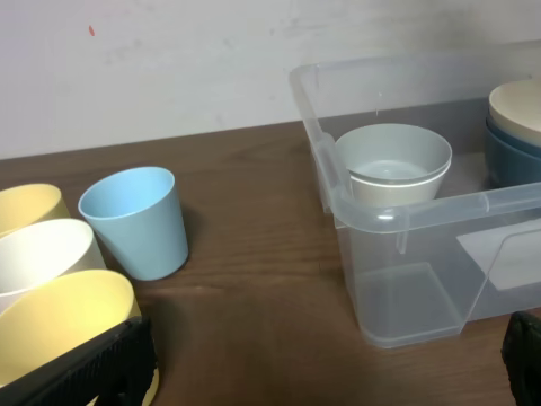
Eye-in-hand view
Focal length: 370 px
Tell me the distance from the viewpoint to the blue bowl at <528, 147>. (Unit: cm) Answer: 32.6 centimetres
Relative to the TCP, is the blue bowl at <528, 147> off to the right? Reply YES or NO. Answer: YES
How far would my fingertips travel in a straight line to get to the pale yellow cup at <24, 204>? (Unit: cm) Answer: 34.8 centimetres
How far must the jaws travel forward to reach the level of the container at <437, 253>? (Unit: cm) Answer: 10.3 centimetres
For alignment with the container at <437, 253>, is a left correction of the hand required? Reply YES or NO. Answer: NO
Is the white cup at <50, 249> sitting left or right of the fingertips? Answer: Left
